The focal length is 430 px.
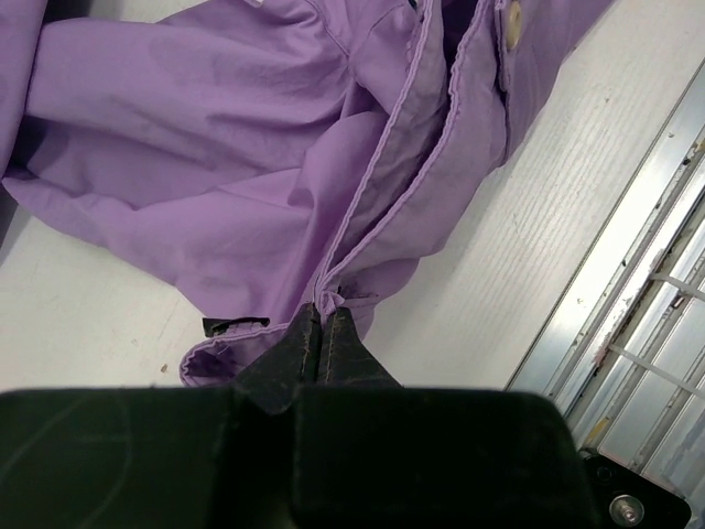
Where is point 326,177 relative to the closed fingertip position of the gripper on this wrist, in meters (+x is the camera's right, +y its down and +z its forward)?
(-0.004, -0.067, 0.089)

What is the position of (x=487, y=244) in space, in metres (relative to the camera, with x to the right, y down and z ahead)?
(0.091, -0.016, 0.275)

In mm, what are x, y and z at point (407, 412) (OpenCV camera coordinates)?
(5, 11, 33)

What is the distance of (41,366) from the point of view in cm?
32.3

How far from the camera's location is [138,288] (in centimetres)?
30.9

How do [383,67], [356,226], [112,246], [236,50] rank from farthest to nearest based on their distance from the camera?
[112,246] > [236,50] > [383,67] > [356,226]

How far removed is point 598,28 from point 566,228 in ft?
0.41

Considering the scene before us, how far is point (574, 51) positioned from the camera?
0.866 feet

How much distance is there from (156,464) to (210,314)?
0.27 m

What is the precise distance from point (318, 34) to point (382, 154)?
14.1 cm

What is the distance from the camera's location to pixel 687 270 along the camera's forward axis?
26.0 cm

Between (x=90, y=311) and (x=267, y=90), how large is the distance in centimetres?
20.5

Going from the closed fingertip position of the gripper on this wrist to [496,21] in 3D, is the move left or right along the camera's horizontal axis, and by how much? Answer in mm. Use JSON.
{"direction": "right", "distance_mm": 63}

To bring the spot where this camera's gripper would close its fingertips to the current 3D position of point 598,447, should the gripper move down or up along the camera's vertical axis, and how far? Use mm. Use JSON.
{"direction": "down", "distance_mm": 96}

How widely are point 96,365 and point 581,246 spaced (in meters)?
0.34

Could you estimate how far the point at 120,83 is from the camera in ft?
0.83

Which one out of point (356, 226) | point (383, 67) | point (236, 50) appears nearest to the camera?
point (356, 226)

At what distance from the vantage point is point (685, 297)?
26.1 centimetres

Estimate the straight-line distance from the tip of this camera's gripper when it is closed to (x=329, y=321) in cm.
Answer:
2.4

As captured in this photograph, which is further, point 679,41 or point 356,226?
point 679,41

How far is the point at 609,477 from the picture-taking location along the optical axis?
0.27 meters

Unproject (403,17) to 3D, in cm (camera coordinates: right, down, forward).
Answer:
(2.6, -10.9, 18.5)

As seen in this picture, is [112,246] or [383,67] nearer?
[383,67]

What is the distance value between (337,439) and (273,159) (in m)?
0.26

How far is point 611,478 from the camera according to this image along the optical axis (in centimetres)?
26.7

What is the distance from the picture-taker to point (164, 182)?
0.29 meters
